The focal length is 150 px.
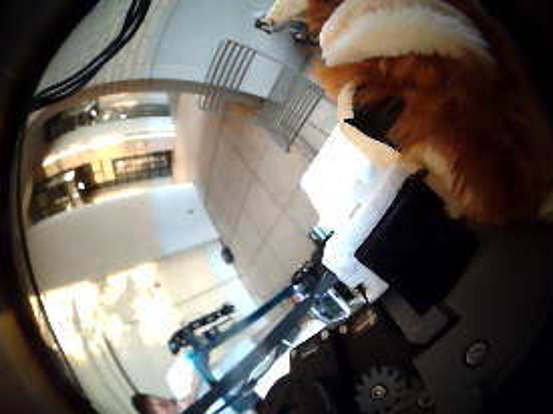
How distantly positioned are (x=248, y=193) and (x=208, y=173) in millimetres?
1570

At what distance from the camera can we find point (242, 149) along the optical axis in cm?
198.3

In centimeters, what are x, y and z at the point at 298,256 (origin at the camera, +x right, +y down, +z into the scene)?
(23.4, 53.4, 160.3)

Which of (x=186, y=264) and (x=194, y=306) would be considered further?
(x=186, y=264)

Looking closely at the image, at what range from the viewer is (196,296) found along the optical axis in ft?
7.86

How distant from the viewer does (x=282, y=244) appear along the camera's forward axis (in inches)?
69.14

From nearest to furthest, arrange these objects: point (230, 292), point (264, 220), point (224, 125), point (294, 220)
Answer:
1. point (294, 220)
2. point (264, 220)
3. point (224, 125)
4. point (230, 292)

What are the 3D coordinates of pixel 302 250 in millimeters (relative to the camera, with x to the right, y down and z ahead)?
(266, 448, 1537)

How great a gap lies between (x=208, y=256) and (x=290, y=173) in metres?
2.56

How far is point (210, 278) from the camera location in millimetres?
2711

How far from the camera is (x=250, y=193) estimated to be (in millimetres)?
2039

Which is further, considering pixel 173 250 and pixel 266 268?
pixel 173 250

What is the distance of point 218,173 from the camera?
2701 mm

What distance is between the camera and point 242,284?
2.86 meters

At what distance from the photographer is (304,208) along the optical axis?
1416 mm

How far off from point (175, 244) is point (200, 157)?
2.00 meters

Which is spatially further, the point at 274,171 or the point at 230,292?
the point at 230,292

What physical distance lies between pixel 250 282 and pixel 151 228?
8.085 ft

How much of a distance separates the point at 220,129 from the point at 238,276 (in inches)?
109.76

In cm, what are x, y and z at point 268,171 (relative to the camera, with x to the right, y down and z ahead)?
(-9.2, -39.2, 168.8)

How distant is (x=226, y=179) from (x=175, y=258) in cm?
189.8

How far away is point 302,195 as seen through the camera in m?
1.41

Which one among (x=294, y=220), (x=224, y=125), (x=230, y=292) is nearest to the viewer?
(x=294, y=220)
